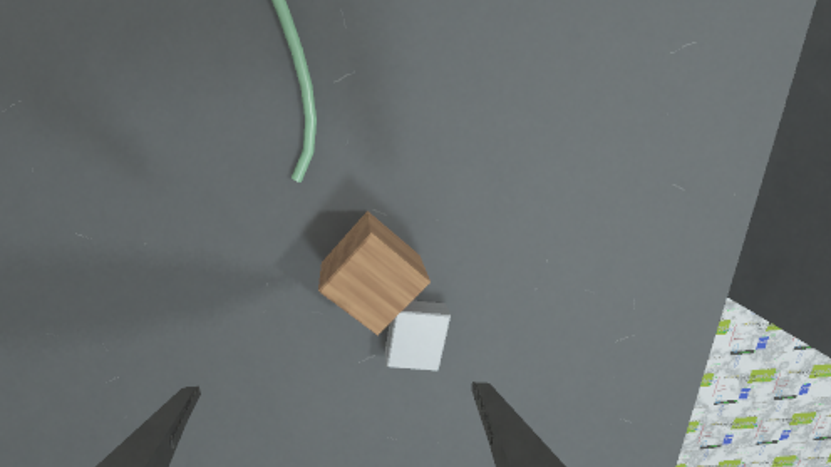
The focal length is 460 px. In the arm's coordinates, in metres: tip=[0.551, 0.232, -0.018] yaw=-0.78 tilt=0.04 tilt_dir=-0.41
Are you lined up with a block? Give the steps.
Block: at (418, 335)
Where the gripper would land: (337, 301)
Offset right in the picture ≈ 0.047 m
Offset up in the picture ≈ -0.038 m
Picture right, in the arm's axes = (cos(yaw), sin(yaw)) = (cos(-0.78), sin(-0.78)) = (0.711, -0.703)
Picture up, in the arm's axes = (-sin(yaw), cos(yaw)) = (0.703, 0.711)
Move = offset right * picture right + offset up * picture up = 0.047 * (0.711, -0.703) + (-0.038) * (0.703, 0.711) = (0.007, -0.060) m
Goal = tip + move = (0.551, 0.232) + (0.007, -0.060) = (0.558, 0.172) m
Length of the move = sqrt(0.007^2 + (-0.060)^2) = 0.060 m
Lined up (within 0.02 m)? 0.060 >= 0.02, so no
